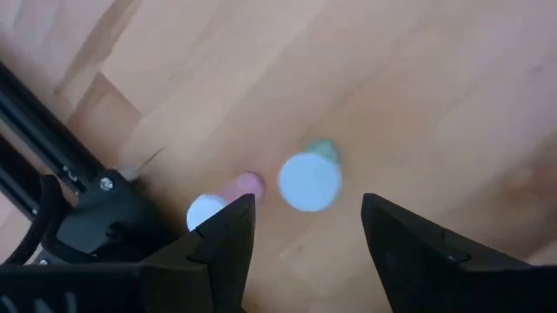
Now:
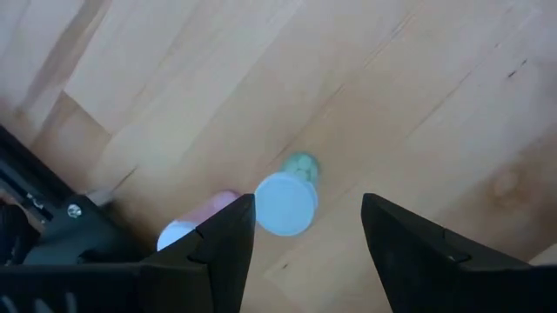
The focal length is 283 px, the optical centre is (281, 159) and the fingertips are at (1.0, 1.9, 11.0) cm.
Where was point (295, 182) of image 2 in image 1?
[321, 160]
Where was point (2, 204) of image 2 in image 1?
[39, 176]
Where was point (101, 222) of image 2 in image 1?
[130, 195]
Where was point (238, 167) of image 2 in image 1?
[261, 151]
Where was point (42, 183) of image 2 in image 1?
[77, 157]
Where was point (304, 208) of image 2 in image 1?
[327, 185]
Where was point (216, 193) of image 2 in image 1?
[240, 174]
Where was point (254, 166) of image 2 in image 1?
[276, 150]
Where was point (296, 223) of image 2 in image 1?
[319, 199]
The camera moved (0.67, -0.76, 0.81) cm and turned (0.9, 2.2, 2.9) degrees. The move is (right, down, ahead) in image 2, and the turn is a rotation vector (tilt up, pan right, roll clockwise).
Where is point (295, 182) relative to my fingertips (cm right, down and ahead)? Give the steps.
Match in image 1: (321, 160)
Lens distortion: small
Without the rotation = (321, 160) rotated by (-0.9, -2.2, -2.9) degrees = (310, 163)
Shift in y = 163 − 182 = -19 px
Pixels from centre = 163 − 159 = 4 px
Depth = (focal length × move down − pixels from centre × move ahead) / shift = (283 × (-0.76) − 4 × 0.81) / (-19) = (-215.08 − 3.24) / (-19) = -218.32 / (-19) = 11.5 cm
Right of the camera = (x − centre x) × depth / focal length = (295 − 281) × 11.5 / 283 = 0.6 cm
Down from the camera = (y − centre y) × depth / focal length = (182 − 159) × 11.5 / 283 = 0.9 cm
Offset = (right, down, depth) − fingertips = (0.6, 0.9, 11.5) − (1.0, 1.9, 11.0) = (-0.4, -1.0, 0.5) cm
If I closed now, would that point be between the fingertips? maybe
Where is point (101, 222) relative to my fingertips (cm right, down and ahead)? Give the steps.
Match in image 1: (130, 195)
Lens distortion: small
Without the rotation = (130, 195) rotated by (-0.9, -2.2, -2.9) degrees = (118, 208)
Shift in x = 118 − 101 = 17 px
Pixels from centre = 118 − 281 = -163 px
Depth = (focal length × move right − pixels from centre × move ahead) / shift = (283 × 0.67 − (-163) × 0.81) / 17 = (189.61 − (-132.03)) / 17 = 321.64 / 17 = 18.9 cm
Right of the camera ≈ -12.2 cm
Down from the camera ≈ 4.3 cm
Offset = (right, down, depth) − fingertips = (-12.2, 4.3, 18.9) − (1.0, 1.9, 11.0) = (-13.2, 2.4, 7.9) cm
If I closed now, would that point be between the fingertips? no
